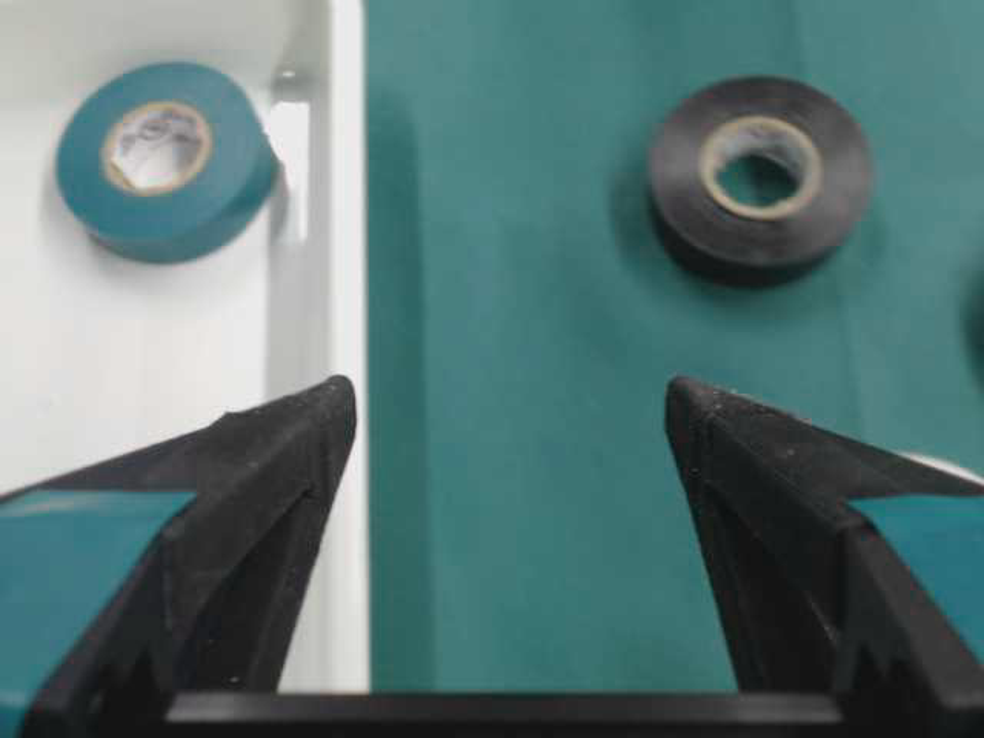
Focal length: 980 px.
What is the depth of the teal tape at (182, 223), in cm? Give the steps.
True size ~ 6.8 cm
Edge pixels: (73, 210), (256, 118)
Size in pixels = sqrt((256 - 73)**2 + (210 - 118)**2) = 205 px
Depth = focal length * true size / size in pixels = 980 * 6.8 / 205 = 32.5 cm
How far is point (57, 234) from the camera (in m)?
0.35
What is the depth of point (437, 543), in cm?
30.0
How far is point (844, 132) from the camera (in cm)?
31.5
